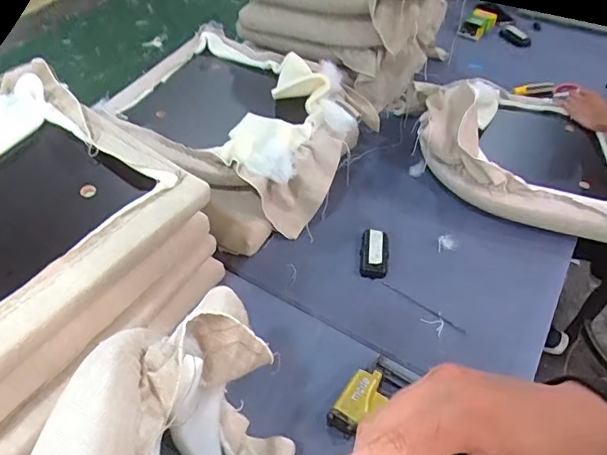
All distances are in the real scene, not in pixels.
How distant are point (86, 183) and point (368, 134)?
0.69 meters

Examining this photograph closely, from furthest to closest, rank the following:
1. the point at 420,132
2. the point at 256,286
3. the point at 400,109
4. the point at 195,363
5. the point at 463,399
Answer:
the point at 400,109 → the point at 420,132 → the point at 256,286 → the point at 195,363 → the point at 463,399

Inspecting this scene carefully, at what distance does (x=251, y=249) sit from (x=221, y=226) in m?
0.09

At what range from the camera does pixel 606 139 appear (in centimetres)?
102.4

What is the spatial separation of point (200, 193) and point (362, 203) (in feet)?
1.28

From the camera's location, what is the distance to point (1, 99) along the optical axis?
740 mm

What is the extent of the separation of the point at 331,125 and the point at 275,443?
0.61 m

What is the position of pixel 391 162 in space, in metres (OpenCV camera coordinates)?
(0.200, -0.148, 1.092)

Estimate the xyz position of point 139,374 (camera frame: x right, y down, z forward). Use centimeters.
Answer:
(-13.4, 12.0, 39.1)

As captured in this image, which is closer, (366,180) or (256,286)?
(256,286)

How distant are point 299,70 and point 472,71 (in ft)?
2.14

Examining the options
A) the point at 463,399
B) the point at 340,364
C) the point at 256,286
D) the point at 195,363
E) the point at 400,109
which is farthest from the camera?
the point at 400,109

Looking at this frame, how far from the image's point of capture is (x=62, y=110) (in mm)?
753

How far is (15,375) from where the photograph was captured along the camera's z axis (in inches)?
23.56

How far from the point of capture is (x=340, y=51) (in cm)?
124.0

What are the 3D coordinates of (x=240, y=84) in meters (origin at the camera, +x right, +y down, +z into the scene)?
(-0.151, -0.342, 1.149)

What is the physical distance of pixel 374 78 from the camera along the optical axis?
126.8 centimetres

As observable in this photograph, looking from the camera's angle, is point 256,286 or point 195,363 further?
point 256,286

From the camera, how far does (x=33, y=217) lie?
2.157 ft

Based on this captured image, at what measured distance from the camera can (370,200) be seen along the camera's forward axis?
983mm

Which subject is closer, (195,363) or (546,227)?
(195,363)

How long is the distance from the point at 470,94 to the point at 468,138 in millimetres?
179

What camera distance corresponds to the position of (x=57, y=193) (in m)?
0.68
